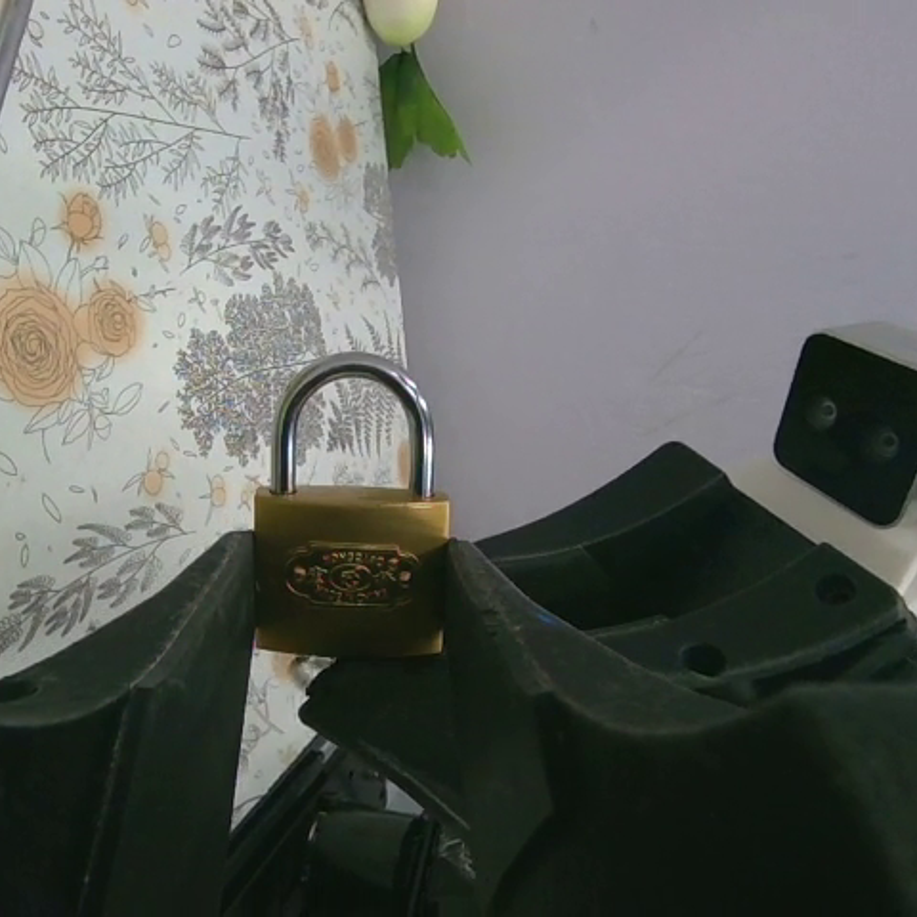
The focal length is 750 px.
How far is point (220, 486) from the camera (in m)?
0.358
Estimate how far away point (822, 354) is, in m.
0.195
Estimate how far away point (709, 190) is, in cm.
52.0
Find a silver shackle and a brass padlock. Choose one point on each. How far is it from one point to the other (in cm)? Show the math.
Silver shackle: at (335, 367), depth: about 14.1 cm
Brass padlock: at (346, 554), depth: about 13.5 cm
Difference in the image plane: about 3.4 cm
Depth difference = 14.1 - 13.5 = 0.6 cm
Distance = sqrt(difference in the image plane^2 + depth difference^2) = sqrt(3.4^2 + 0.6^2) = 3.5 cm
